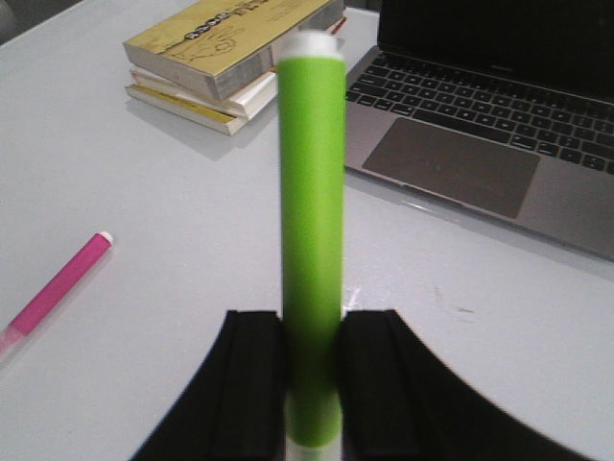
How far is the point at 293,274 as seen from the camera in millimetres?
105

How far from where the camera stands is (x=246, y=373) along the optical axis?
9.0cm

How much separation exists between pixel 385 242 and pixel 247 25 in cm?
28.4

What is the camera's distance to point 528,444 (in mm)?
68

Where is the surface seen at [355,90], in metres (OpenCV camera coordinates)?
(0.056, -0.140, 0.515)

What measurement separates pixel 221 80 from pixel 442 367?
0.409m

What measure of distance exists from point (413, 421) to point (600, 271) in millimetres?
340

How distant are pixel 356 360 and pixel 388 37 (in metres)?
0.535

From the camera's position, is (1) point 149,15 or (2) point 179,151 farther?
(1) point 149,15

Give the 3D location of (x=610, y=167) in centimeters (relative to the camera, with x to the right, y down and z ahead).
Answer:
(26.4, -4.5, 41.1)

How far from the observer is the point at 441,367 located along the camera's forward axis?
89 millimetres

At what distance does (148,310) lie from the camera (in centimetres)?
35.8

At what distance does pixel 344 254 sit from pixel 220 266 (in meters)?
0.101

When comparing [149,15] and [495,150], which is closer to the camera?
[495,150]

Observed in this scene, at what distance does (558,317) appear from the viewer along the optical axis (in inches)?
13.03

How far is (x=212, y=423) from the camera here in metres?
0.077

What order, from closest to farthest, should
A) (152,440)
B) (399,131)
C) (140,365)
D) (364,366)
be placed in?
(152,440)
(364,366)
(140,365)
(399,131)

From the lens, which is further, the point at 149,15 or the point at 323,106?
the point at 149,15

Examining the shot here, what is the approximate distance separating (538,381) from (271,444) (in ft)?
0.927

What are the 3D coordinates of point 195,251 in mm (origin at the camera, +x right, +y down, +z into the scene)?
(-90, 26, 393)

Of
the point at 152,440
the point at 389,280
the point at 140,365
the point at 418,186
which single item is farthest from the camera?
the point at 418,186

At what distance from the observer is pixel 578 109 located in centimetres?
46.8

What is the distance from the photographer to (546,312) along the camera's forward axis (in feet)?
1.095
